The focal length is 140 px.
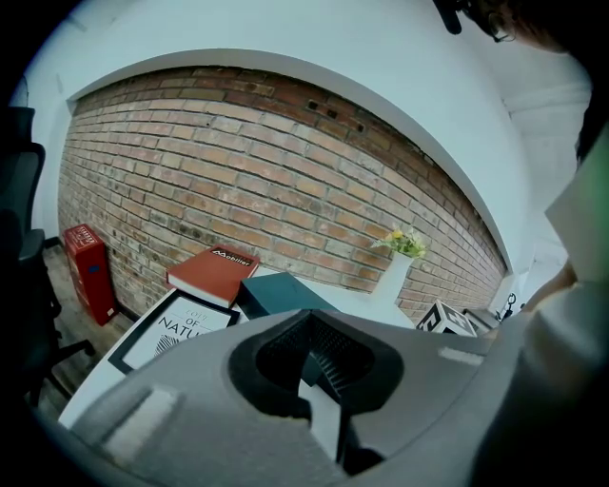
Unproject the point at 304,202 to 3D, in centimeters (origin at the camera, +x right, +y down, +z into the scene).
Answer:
(-0.6, -13.6, 49.1)

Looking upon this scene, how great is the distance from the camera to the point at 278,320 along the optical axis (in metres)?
0.084

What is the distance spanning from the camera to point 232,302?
289 millimetres

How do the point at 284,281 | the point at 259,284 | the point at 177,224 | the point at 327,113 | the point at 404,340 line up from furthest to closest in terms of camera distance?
1. the point at 177,224
2. the point at 327,113
3. the point at 284,281
4. the point at 259,284
5. the point at 404,340

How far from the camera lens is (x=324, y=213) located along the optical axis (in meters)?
0.510

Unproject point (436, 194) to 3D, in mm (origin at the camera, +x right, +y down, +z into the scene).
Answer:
(642, -229, 545)

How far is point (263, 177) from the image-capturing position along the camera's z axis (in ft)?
1.493

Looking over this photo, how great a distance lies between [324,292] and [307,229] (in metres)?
0.243

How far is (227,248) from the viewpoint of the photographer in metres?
0.476

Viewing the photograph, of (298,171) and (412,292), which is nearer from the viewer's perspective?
(298,171)

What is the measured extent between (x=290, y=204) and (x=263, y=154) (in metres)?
0.200

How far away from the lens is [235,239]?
1.619 feet

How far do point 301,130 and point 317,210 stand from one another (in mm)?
292

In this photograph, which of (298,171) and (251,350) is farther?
(298,171)

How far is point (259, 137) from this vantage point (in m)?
0.417

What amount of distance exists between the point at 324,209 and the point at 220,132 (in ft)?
1.557

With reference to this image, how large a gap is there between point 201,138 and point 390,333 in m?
0.681

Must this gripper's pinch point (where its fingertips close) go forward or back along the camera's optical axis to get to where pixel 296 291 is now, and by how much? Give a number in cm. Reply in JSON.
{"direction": "forward", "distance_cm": 22.7}

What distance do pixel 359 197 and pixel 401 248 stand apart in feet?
0.802

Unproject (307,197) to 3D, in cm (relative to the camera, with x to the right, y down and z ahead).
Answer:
(0.7, -15.2, 48.9)

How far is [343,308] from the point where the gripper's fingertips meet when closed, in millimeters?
405

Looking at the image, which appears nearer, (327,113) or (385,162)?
(327,113)

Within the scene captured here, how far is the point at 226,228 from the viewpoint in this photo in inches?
18.92

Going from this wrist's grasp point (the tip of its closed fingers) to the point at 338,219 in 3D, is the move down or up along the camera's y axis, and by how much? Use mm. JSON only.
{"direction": "up", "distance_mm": 134}

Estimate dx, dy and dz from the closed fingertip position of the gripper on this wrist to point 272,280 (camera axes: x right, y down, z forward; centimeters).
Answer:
(-9.1, 4.5, 23.8)

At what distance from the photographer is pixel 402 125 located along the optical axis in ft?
1.215

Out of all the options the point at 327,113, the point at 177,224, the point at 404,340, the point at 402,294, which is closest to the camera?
the point at 404,340
